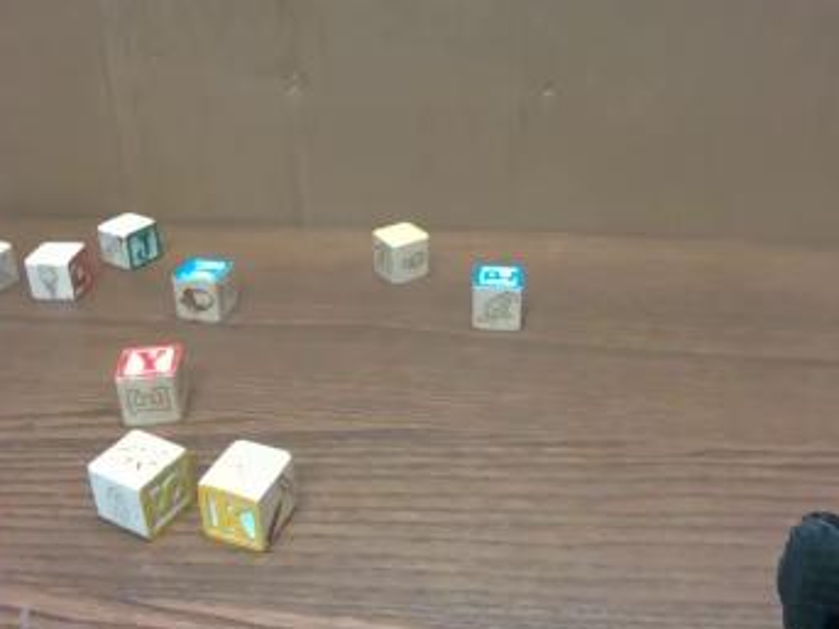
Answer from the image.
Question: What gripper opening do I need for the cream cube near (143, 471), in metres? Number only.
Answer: 0.043

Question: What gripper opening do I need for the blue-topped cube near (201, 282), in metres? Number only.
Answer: 0.038

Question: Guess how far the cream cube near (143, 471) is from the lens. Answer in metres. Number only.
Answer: 0.335

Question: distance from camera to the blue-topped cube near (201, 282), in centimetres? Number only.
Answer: 49.9

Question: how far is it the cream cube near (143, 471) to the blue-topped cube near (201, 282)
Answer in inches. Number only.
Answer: 7.1

